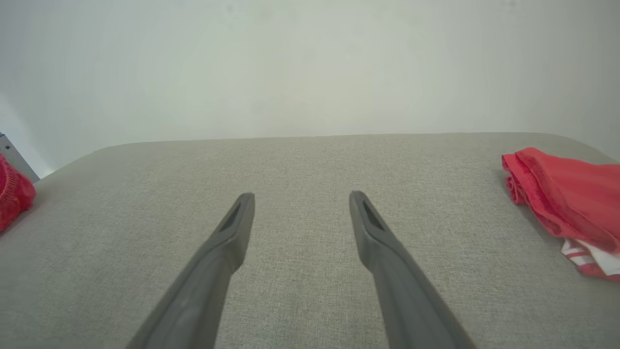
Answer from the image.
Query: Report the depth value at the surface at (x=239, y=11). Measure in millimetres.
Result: about 512 mm
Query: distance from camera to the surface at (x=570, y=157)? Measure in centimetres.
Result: about 32.1 cm
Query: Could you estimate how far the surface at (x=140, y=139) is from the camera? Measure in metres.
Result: about 0.754 m
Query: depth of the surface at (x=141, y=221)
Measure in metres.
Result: about 0.286 m
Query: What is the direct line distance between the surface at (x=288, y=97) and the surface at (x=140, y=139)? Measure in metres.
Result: about 0.522 m
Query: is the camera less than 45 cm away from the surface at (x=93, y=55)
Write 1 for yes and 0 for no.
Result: 0
